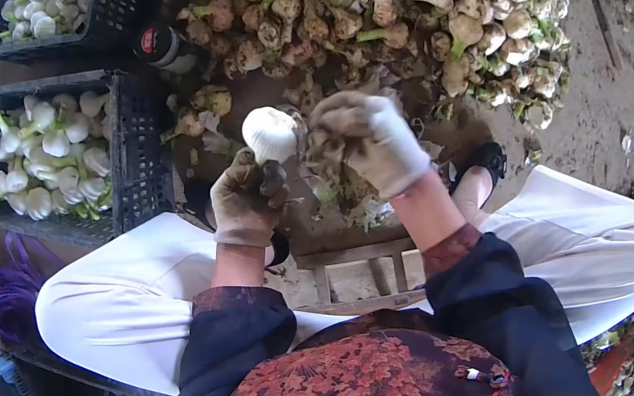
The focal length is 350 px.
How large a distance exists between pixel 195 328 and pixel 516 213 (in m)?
0.50

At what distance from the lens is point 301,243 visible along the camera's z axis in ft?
2.32

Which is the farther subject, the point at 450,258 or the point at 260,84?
the point at 260,84

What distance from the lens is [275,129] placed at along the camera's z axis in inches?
13.86

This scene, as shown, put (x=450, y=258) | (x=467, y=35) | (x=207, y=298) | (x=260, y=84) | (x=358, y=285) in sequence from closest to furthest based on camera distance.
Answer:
(x=450, y=258), (x=207, y=298), (x=467, y=35), (x=260, y=84), (x=358, y=285)

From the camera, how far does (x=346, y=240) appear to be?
2.294 feet

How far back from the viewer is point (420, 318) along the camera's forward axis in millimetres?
427

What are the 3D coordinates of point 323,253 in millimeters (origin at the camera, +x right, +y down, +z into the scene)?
(13, 113, 704)

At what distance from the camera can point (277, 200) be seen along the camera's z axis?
41.2 centimetres

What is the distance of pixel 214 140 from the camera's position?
667 millimetres

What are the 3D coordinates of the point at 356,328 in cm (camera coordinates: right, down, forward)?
(5.3, 17.2, 43.1)

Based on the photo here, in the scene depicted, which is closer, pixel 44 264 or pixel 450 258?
pixel 450 258

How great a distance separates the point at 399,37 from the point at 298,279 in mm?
524

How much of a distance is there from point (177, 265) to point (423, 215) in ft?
1.10

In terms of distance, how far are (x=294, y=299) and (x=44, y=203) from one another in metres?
0.59

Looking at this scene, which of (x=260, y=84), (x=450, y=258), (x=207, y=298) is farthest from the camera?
(x=260, y=84)

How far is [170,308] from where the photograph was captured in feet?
1.29

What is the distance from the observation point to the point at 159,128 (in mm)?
624

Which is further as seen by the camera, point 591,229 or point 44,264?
point 44,264

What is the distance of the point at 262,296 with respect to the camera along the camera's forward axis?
1.312 feet

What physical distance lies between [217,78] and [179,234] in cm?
31.3

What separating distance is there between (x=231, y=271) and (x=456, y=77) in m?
0.49

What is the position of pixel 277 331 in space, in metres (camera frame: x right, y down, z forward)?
(-0.046, 0.164, 0.398)
